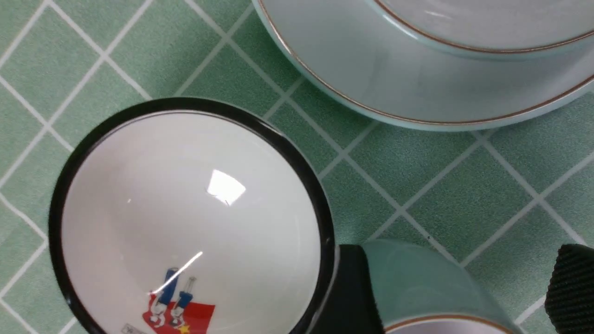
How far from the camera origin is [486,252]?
0.197 metres

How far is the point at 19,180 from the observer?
21.8cm

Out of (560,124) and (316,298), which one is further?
(560,124)

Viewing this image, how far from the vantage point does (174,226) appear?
0.573ft

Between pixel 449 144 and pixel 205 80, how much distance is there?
4.62 inches

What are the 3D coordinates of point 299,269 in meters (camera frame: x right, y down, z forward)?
(0.000, 0.038, 0.163)

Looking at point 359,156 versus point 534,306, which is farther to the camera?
point 359,156

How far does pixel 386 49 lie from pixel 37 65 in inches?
6.69

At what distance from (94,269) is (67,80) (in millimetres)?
98

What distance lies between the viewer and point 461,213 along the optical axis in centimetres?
19.5

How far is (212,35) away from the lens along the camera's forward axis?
0.644 ft

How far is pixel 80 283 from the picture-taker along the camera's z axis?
0.167 m

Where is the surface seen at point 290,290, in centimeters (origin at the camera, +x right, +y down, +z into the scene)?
(-0.3, 4.7, 16.6)

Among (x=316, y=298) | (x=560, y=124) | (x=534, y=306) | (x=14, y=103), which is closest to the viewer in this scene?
(x=534, y=306)

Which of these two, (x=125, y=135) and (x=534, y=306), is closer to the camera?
(x=534, y=306)

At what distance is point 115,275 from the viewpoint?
17.6cm

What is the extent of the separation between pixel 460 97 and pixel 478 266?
0.265 ft

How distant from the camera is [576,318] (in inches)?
3.92

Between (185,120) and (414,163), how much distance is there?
0.104 metres

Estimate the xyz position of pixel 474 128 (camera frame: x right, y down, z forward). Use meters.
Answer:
(0.072, -0.018, 0.171)

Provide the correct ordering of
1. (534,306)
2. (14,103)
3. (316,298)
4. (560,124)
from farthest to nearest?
(14,103)
(560,124)
(316,298)
(534,306)

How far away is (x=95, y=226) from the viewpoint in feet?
0.562

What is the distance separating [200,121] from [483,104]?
0.374 ft
